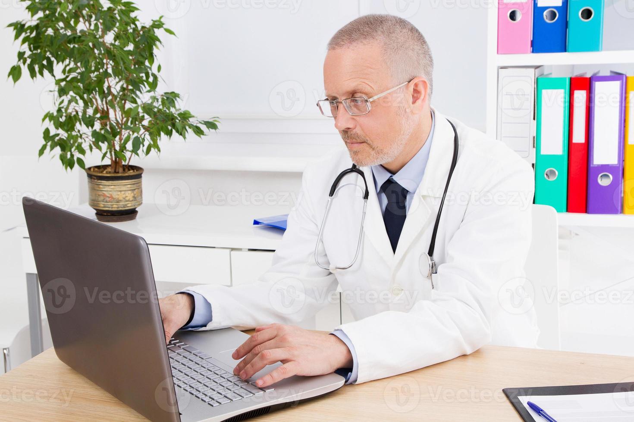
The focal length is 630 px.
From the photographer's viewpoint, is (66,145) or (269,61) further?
(269,61)

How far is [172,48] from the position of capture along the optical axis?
2.43 m

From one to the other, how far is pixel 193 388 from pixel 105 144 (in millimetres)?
1449

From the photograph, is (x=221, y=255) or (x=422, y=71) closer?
(x=422, y=71)

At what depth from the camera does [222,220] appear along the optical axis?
2.08m

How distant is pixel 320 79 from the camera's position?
2.31 meters

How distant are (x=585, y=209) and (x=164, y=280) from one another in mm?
1248

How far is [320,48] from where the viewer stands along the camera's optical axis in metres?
2.30

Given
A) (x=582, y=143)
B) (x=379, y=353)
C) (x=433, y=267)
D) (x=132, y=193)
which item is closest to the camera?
(x=379, y=353)

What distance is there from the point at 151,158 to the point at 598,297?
165 cm

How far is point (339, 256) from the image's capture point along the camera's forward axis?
54.1 inches

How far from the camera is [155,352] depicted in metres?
0.72

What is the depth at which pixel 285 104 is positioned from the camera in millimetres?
2377

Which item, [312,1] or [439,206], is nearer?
[439,206]

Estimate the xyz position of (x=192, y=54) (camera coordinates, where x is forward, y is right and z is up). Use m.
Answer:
(2.44, -0.48, 0.61)

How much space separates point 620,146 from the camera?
1.70 m

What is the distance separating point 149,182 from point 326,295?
1306 millimetres

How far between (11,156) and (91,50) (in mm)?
740

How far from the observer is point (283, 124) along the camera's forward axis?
2.41m

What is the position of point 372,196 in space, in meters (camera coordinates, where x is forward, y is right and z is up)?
(1.37, 0.12, 0.03)

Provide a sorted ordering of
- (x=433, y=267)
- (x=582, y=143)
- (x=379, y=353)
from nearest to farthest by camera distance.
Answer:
(x=379, y=353) → (x=433, y=267) → (x=582, y=143)

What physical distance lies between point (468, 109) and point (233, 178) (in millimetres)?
906

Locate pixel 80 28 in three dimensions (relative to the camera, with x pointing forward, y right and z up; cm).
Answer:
(220, -82, 64)
